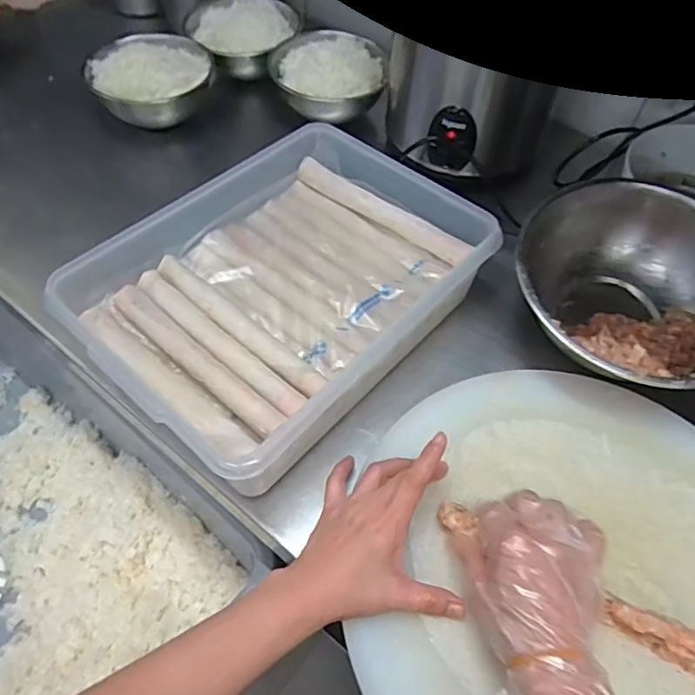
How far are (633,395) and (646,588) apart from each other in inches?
6.85

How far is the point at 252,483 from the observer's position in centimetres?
46.9

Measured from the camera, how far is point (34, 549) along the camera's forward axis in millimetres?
686

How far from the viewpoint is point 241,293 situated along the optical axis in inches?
21.49

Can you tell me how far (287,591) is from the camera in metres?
0.38

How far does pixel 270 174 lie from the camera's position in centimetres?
60.7

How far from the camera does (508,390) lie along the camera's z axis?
0.52m

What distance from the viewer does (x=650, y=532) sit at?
1.485ft

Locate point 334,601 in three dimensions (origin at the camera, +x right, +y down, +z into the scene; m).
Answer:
(-0.009, 0.174, 0.379)

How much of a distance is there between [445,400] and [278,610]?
23.5 cm

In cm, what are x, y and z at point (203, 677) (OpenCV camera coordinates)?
(-8.5, 19.3, 32.5)

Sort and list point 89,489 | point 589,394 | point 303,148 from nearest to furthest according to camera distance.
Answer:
point 589,394 → point 303,148 → point 89,489

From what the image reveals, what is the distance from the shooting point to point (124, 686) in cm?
31.5

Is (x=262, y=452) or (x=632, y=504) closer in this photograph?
(x=262, y=452)

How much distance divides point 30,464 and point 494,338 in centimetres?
62.5

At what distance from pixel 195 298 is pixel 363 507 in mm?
248

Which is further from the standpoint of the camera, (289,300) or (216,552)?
(216,552)

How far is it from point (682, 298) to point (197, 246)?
1.648ft

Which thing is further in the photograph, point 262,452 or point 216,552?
point 216,552

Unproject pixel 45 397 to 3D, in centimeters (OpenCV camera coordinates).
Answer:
(-44.2, 7.3, 81.1)

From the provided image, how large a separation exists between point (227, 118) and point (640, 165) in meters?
0.59

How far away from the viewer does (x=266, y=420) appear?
44.7cm

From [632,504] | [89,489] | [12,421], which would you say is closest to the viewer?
[632,504]
